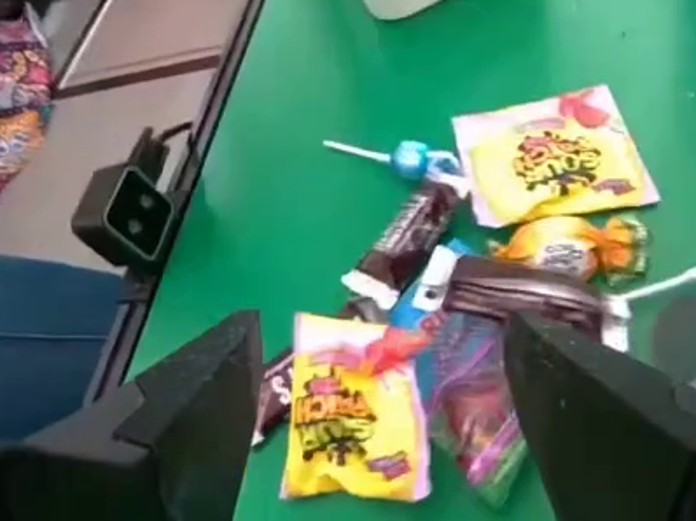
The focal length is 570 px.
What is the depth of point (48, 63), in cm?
242.1
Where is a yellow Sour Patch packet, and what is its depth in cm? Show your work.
Position in the image: (355, 429)
Edge pixels: (354, 494), (359, 323)
Size in pixels = √((359 - 354)² + (494 - 323)²) = 171 px
Actual size ≈ 6.6 cm
Distance = focal length × actual size / size in pixels = 570 × 6.6 / 171 = 22.0 cm
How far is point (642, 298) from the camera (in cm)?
22.9
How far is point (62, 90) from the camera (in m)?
2.321
